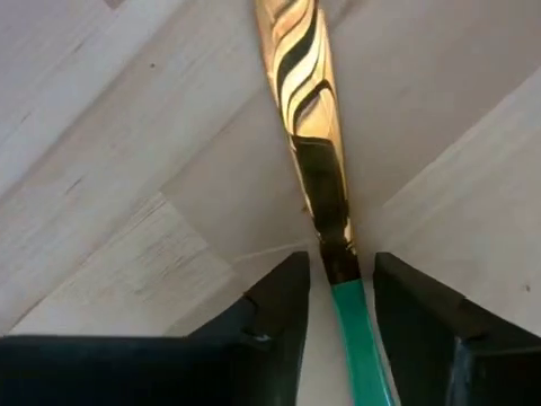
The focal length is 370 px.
**Question:** Find: distance between gripper tips and the gold blade seen at <290, 18>. Report lengths in meters. Just the number.
**Answer:** 0.070

**Question:** Find: distance between gripper tips and the green handle seen at <371, 388>. Report lengths in meters. Just the number.
**Answer:** 0.034

